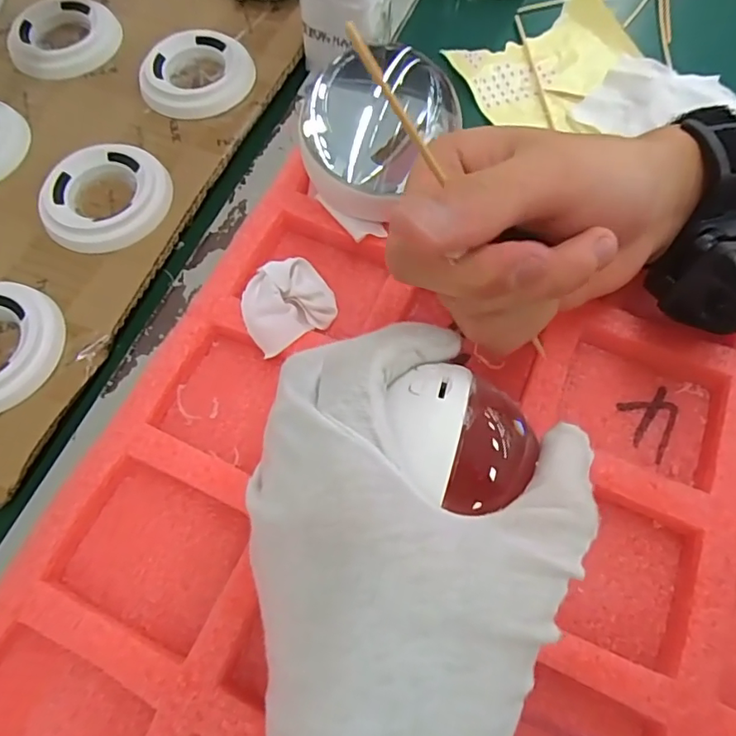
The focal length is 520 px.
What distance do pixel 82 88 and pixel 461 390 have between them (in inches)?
13.10

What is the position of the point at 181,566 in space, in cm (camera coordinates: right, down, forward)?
(-7.5, 8.0, 20.9)

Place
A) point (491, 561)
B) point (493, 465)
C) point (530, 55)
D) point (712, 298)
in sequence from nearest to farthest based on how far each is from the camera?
1. point (491, 561)
2. point (493, 465)
3. point (712, 298)
4. point (530, 55)

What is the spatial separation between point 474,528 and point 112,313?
0.722 feet

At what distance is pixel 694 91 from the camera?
12.97 inches

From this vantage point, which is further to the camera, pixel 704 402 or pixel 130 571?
pixel 704 402

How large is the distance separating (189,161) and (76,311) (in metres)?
0.111

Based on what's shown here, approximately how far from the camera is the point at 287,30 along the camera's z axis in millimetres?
356

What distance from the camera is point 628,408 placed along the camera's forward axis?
235 millimetres

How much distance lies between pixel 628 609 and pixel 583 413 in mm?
81

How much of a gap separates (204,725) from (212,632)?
28 millimetres

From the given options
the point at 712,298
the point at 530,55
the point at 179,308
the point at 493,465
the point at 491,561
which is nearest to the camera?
the point at 491,561

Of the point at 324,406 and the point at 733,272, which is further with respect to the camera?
the point at 733,272

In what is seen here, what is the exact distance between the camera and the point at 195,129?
1.047ft

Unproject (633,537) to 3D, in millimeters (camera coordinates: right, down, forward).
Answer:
(109, 70, 213)

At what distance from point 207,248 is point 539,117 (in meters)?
0.223

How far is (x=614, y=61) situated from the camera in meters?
0.352

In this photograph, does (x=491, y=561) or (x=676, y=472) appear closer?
(x=491, y=561)

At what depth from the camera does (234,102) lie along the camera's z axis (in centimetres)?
32.6

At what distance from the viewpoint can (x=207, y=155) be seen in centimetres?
31.1

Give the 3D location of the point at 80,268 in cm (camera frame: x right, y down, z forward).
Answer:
(-15.7, -5.4, 28.2)

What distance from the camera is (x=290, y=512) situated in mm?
136

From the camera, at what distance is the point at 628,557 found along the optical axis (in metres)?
0.210
